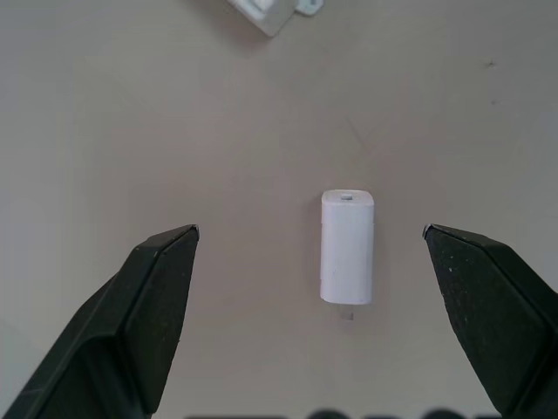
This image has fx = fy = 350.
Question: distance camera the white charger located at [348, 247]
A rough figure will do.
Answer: Approx. 15 cm.

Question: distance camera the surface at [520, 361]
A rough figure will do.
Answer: Approx. 6 cm.

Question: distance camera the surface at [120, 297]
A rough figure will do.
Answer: Approx. 6 cm.

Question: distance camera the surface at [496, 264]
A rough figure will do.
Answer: Approx. 7 cm.

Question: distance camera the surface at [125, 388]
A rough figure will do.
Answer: Approx. 6 cm.

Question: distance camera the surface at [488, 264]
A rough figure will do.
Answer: Approx. 7 cm.

